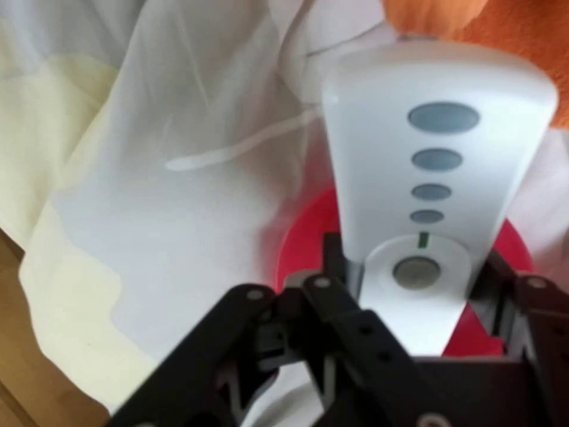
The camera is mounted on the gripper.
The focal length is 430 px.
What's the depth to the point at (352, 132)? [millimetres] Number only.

107

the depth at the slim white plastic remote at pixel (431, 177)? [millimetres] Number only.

112

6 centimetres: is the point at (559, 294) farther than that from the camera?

yes

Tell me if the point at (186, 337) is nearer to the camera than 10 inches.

yes

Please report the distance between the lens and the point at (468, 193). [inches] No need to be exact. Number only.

4

